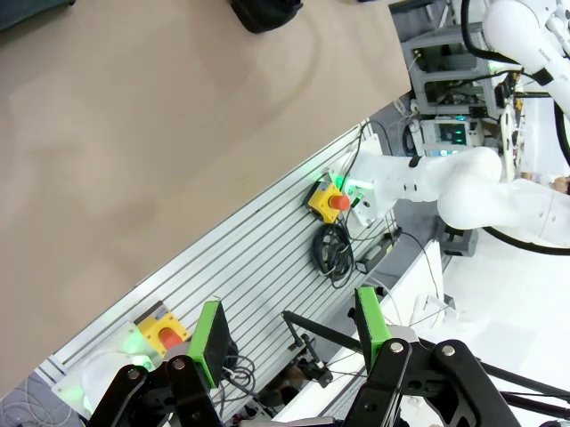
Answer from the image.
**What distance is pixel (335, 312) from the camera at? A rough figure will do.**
I'd say 97 centimetres.

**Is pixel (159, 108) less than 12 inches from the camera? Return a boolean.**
false

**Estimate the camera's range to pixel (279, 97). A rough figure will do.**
Around 55 centimetres.

